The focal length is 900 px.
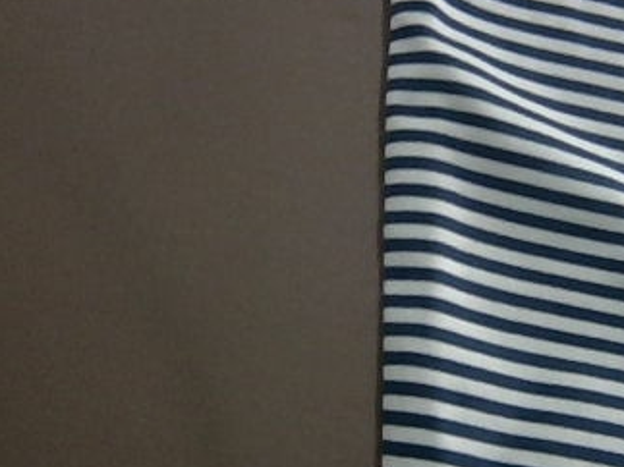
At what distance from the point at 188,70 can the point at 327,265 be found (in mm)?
53

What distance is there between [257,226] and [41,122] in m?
0.05

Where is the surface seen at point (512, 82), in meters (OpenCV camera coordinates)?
(0.047, -0.036, 0.212)

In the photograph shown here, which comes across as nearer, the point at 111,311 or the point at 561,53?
the point at 111,311

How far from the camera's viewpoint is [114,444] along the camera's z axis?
18.0 centimetres

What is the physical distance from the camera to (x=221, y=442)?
18.2 centimetres

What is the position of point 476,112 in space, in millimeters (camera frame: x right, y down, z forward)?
(37, -27, 204)

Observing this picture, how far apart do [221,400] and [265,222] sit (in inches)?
1.55

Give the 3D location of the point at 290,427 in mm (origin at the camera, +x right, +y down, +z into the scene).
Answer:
(-4, 40, 185)

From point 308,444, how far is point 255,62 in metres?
0.09

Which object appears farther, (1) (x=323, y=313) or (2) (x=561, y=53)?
(2) (x=561, y=53)

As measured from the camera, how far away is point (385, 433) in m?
0.19

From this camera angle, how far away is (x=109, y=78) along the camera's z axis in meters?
0.20

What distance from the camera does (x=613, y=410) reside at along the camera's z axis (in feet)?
0.64

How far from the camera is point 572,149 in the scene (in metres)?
0.21

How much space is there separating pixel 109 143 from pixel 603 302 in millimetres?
115

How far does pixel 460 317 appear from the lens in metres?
0.19

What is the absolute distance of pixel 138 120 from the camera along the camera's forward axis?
7.81 inches

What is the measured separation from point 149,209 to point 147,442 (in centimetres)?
4.9

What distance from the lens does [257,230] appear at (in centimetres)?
19.5
